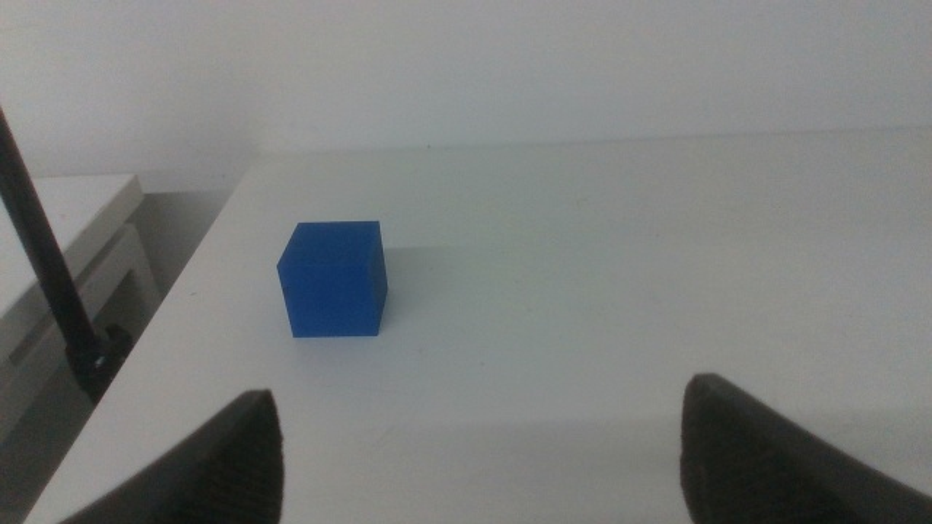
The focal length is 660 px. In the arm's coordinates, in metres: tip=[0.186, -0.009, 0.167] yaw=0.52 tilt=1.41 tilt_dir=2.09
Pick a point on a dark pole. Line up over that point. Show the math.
Dark pole: at (51, 277)
Going straight down, the gripper lands: below the picture
Error right in the picture ≈ -0.258 m
Error up in the picture ≈ 0.262 m
Picture right, in the arm's axes = (cos(yaw), sin(yaw)) = (cos(0.52), sin(0.52)) = (0.868, 0.497)
Picture up, in the arm's axes = (-sin(yaw), cos(yaw)) = (-0.497, 0.868)
Move = error right × picture right + error up × picture up = -0.258 × (0.868, 0.497) + 0.262 × (-0.497, 0.868) = (-0.354, 0.099) m
Target = tip + move = (0.186, -0.009) + (-0.354, 0.099) = (-0.168, 0.090) m
Distance to move = √((-0.354)² + 0.099²) = 0.368 m
Lined up to begin with (within 0.02 m)? 0.368 ≥ 0.02, so no
